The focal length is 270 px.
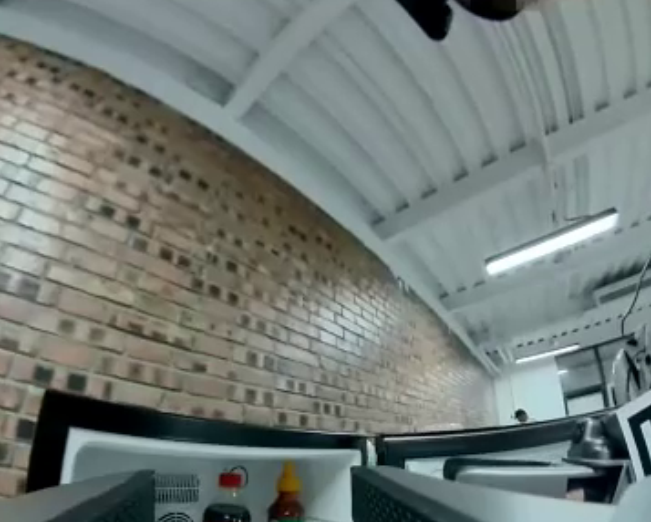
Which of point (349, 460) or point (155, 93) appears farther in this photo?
point (155, 93)

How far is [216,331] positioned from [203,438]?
637 millimetres

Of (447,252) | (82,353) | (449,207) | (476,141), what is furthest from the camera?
(447,252)

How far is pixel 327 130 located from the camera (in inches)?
72.74

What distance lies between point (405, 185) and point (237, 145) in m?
1.38

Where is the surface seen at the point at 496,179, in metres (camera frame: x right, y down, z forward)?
(1.280, -0.639, 2.037)

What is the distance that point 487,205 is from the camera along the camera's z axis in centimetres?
235.3

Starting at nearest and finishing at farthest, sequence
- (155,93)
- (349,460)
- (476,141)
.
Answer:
(349,460) → (155,93) → (476,141)

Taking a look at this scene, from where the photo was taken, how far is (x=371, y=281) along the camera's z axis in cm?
189.7

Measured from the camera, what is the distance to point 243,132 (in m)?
1.46

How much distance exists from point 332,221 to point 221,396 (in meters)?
1.34

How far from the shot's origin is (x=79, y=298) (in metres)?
0.49

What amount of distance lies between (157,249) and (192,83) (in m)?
1.25

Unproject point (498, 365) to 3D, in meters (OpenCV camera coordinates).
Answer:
(3.156, 1.667, 4.481)

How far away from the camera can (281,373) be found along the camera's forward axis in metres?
0.91

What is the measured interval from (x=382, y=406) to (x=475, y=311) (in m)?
2.90

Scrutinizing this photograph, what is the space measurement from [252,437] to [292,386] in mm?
766

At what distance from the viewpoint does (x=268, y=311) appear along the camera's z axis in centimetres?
99.8

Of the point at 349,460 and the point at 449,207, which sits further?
the point at 449,207

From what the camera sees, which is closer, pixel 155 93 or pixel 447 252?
pixel 155 93

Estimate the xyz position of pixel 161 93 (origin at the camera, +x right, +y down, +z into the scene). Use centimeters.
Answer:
(-69.0, -81.4, 108.4)

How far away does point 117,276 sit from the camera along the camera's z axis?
598mm

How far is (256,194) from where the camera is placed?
1.27m
